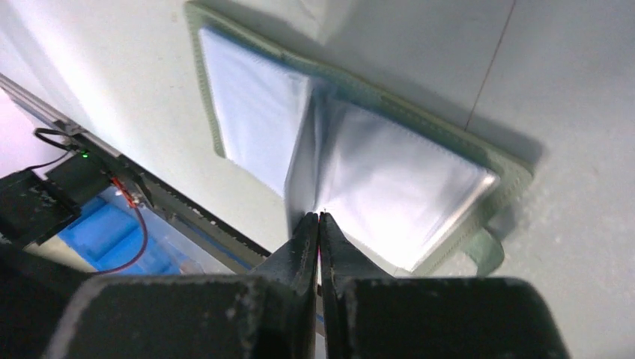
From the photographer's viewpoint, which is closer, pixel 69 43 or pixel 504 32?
pixel 504 32

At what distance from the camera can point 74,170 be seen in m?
0.426

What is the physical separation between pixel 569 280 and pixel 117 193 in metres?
0.662

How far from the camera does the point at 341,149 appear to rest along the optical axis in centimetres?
14.4

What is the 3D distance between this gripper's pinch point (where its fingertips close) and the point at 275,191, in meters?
0.078

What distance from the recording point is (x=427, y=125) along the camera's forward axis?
11.6 cm

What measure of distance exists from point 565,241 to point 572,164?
0.116 ft

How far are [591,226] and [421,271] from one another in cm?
8.7

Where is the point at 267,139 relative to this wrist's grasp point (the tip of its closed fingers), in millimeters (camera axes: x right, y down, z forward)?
(-28, -39, 24)

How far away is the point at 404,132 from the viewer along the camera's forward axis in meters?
0.118

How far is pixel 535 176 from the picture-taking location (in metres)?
0.107

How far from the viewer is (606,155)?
0.299 ft

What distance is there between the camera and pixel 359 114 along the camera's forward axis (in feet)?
0.409

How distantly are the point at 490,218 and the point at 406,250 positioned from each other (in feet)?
0.171

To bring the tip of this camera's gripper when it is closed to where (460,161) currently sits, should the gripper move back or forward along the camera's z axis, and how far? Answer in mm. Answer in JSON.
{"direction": "back", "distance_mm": 37}

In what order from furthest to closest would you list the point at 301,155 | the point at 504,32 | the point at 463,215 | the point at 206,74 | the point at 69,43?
the point at 69,43 > the point at 206,74 > the point at 301,155 > the point at 463,215 > the point at 504,32

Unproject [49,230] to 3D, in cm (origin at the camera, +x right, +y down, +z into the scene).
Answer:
(-33.6, 6.2, 39.4)

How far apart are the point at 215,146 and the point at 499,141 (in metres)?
0.180

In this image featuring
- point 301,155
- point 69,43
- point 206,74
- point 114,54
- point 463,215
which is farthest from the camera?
point 69,43

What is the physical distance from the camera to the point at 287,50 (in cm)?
13.2

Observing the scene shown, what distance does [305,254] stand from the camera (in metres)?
0.094

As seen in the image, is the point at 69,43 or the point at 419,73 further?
the point at 69,43

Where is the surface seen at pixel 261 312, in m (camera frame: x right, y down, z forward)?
(-0.006, 0.013, 0.032)

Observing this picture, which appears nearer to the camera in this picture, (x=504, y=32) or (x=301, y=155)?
(x=504, y=32)

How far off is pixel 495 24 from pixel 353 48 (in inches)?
1.83

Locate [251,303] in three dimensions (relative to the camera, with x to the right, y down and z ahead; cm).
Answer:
(-0.7, 1.3, 3.3)

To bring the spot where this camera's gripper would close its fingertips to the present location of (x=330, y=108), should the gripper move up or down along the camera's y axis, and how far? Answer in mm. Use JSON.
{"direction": "up", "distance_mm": 47}
